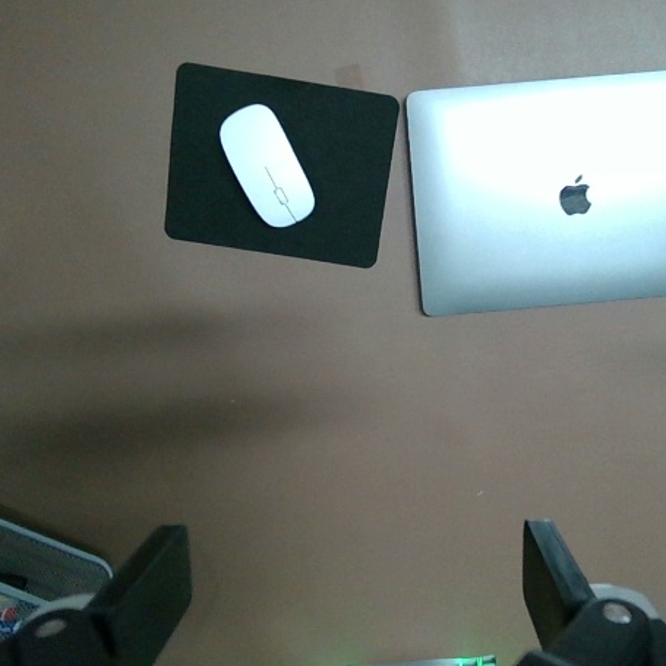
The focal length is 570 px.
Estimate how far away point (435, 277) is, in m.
0.554
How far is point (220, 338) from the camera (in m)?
0.567
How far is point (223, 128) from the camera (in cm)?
51.0
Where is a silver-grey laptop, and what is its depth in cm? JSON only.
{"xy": [577, 189], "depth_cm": 53.8}
